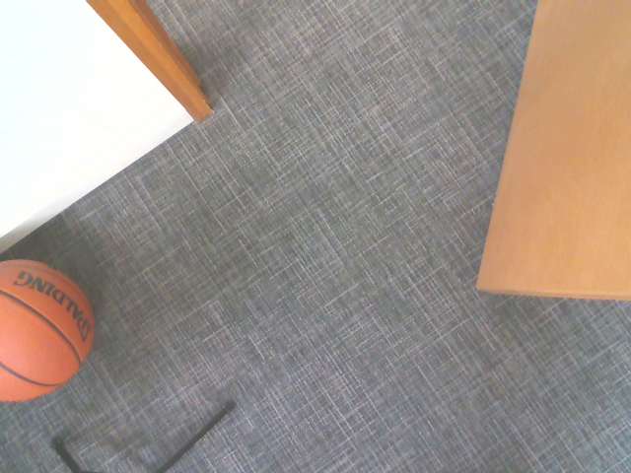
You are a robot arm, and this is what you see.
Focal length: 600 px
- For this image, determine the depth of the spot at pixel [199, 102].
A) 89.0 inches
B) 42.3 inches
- B) 42.3 inches
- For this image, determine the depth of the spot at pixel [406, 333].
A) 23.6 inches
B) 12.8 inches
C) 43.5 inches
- C) 43.5 inches
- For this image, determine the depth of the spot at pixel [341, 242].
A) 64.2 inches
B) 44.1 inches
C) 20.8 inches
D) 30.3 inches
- B) 44.1 inches
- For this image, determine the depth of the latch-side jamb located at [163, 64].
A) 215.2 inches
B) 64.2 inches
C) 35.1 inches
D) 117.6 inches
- C) 35.1 inches
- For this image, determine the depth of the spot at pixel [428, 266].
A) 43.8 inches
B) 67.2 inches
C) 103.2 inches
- A) 43.8 inches
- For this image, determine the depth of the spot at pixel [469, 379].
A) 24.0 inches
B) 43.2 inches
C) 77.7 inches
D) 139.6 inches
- B) 43.2 inches
